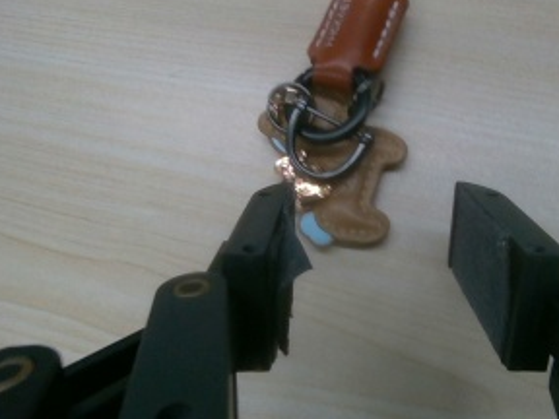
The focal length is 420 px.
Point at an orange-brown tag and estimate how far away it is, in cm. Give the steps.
Pixel: (352, 43)
Edges: (324, 16), (390, 49)
Size in pixels = √((390 − 324)² + (49 − 16)²) = 74 px
Real size ≈ 2.4 cm
Depth = focal length × real size ÷ size in pixels = 420 × 2.4 ÷ 74 = 13.6 cm
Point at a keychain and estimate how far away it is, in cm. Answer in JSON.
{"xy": [340, 152], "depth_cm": 13.7}
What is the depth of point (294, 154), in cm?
13.4
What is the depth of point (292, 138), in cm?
13.4
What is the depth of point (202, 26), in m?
0.16
